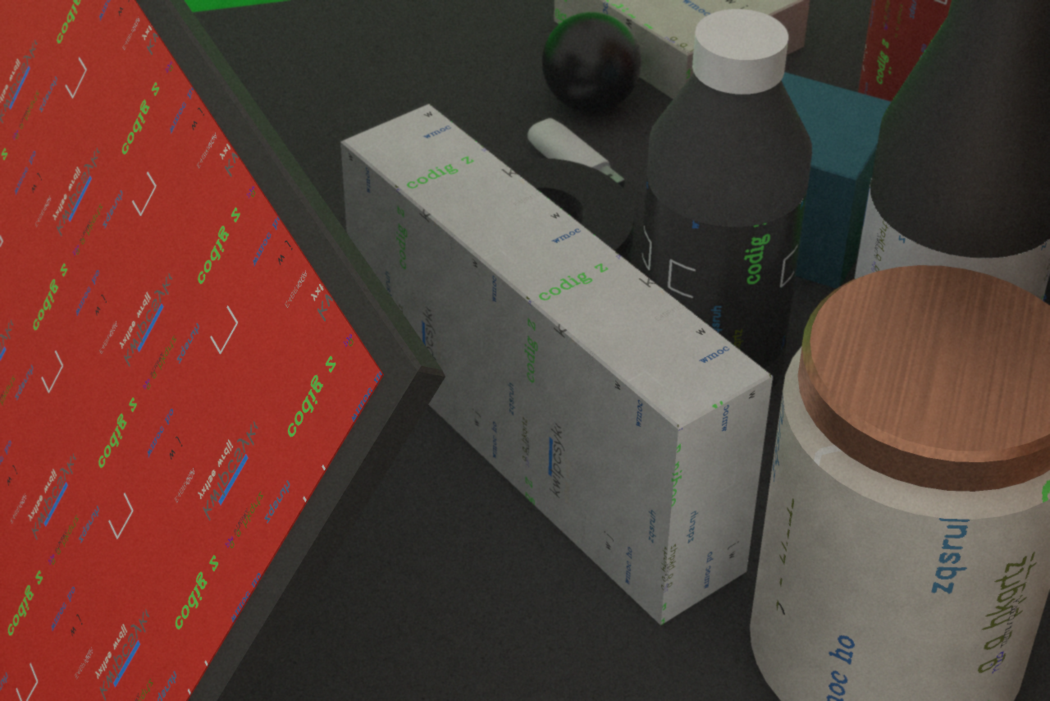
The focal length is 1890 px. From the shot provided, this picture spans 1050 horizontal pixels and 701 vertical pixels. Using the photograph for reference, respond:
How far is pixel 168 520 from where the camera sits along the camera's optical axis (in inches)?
18.93

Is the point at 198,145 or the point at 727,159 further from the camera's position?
the point at 727,159

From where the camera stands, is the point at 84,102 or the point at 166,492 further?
the point at 84,102

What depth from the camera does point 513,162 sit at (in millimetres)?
764

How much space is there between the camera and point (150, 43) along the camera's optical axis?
0.527 meters

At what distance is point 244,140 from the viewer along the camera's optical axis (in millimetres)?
483

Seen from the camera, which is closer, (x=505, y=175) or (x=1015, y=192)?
(x=1015, y=192)

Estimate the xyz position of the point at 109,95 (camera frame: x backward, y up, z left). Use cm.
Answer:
(-54.0, 7.3, 11.9)

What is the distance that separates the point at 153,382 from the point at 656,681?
19.5 cm

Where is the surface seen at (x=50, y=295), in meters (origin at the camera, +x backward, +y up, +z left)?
(-0.548, 0.016, 0.137)

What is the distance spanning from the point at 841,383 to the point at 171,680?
192 mm

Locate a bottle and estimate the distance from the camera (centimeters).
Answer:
(730, 187), 61.9 centimeters

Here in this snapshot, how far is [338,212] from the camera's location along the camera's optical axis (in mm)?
769

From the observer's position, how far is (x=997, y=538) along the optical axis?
1.661 feet

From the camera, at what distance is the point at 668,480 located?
0.568 metres

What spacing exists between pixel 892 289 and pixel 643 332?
82mm

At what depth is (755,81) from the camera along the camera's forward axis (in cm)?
60.6

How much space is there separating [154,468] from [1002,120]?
10.19 inches

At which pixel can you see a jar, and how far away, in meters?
(909, 493), 0.501 meters
